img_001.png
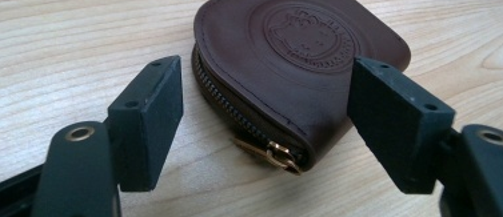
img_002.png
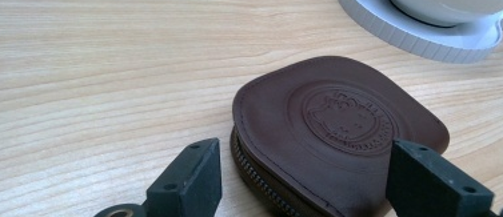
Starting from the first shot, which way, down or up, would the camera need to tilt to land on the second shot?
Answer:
up
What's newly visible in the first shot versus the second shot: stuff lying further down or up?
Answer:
down
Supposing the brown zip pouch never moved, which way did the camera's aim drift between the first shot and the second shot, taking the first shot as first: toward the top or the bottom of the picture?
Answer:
the top
